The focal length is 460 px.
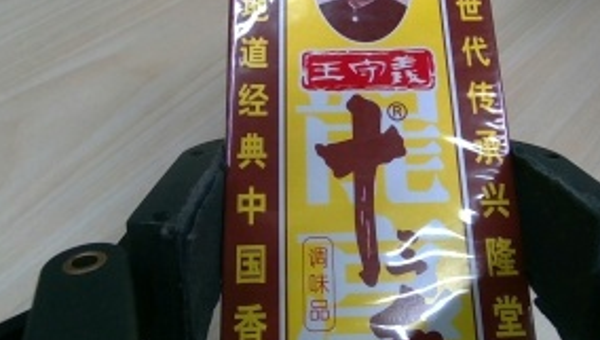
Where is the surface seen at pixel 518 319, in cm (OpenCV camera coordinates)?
(3.6, 2.5, 7.4)

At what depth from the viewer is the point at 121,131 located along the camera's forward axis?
7.07 inches

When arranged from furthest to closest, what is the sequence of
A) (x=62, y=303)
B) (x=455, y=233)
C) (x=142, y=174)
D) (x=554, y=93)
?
(x=554, y=93)
(x=142, y=174)
(x=455, y=233)
(x=62, y=303)

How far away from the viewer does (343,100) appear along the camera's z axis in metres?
0.083

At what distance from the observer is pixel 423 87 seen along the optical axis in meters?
0.083

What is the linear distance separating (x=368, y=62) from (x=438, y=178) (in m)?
0.025

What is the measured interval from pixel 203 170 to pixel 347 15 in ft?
0.131

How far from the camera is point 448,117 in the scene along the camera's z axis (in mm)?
82

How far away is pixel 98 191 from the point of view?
0.169 metres

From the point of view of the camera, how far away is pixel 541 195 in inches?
2.96

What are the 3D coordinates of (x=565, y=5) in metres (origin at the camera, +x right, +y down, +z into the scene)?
(0.133, -0.082, 0.216)

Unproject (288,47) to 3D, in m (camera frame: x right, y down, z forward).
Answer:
(-0.002, -0.023, 0.086)

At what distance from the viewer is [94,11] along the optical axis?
20.4 centimetres

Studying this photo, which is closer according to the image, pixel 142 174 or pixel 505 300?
pixel 505 300

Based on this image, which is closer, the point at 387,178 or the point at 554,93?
the point at 387,178

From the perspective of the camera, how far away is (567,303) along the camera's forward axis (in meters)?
0.071

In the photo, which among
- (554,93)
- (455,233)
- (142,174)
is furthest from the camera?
(554,93)

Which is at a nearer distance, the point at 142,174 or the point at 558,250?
the point at 558,250

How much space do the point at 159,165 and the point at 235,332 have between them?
11.1 centimetres

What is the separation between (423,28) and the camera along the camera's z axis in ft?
0.281

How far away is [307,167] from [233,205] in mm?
14

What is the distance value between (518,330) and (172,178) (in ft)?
0.204
